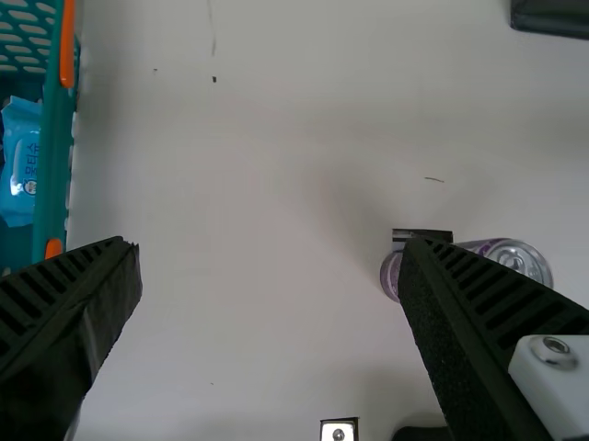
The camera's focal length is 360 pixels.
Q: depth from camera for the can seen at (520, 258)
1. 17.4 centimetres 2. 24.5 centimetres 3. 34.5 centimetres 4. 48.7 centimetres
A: 2. 24.5 centimetres
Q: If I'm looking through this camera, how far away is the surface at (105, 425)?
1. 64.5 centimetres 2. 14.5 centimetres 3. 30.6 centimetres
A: 3. 30.6 centimetres
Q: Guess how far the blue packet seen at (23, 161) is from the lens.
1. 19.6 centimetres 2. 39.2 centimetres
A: 2. 39.2 centimetres
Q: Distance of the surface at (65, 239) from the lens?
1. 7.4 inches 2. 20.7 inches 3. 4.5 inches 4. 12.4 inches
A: 4. 12.4 inches
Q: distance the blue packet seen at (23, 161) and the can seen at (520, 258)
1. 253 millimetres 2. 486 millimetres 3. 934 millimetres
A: 2. 486 millimetres
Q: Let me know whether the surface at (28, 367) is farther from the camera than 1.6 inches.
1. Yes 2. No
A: 1. Yes
